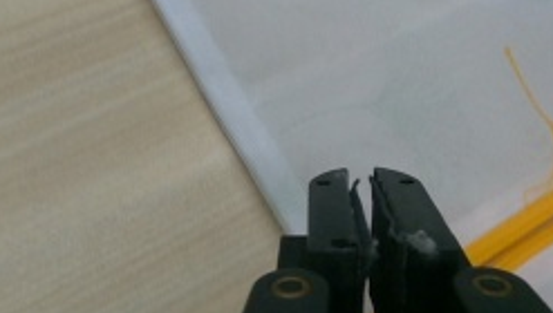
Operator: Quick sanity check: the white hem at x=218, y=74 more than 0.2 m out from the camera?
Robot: No
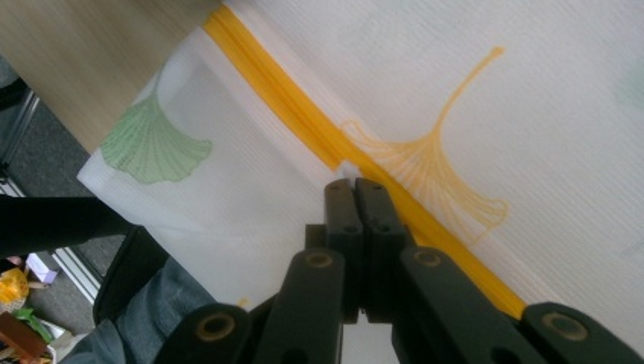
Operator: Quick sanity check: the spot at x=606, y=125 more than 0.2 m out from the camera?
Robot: No
